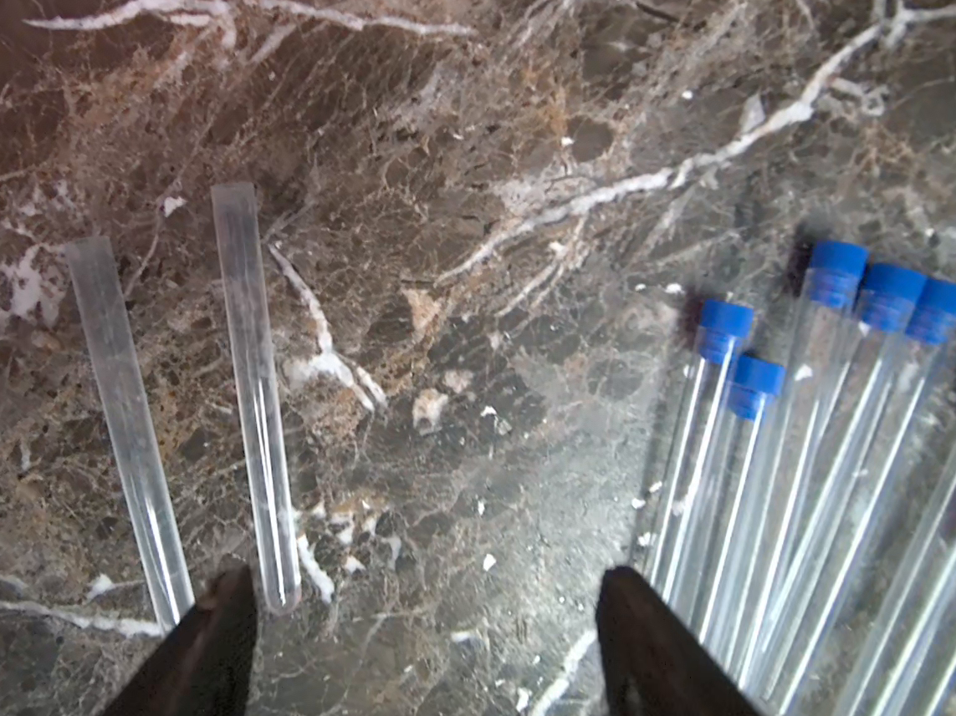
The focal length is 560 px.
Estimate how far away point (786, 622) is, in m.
0.209
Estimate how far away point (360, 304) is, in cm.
21.4
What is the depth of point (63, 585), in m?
0.220
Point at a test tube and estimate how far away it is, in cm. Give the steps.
Pixel: (234, 200)
Edges: (232, 184), (282, 612)
Span in the image = √((282 - 232)² + (612 - 184)²) = 431 px
True span ≈ 15.5 cm
Depth = focal length × true span / span in the image = 560 × 15.5 / 431 = 20.1 cm
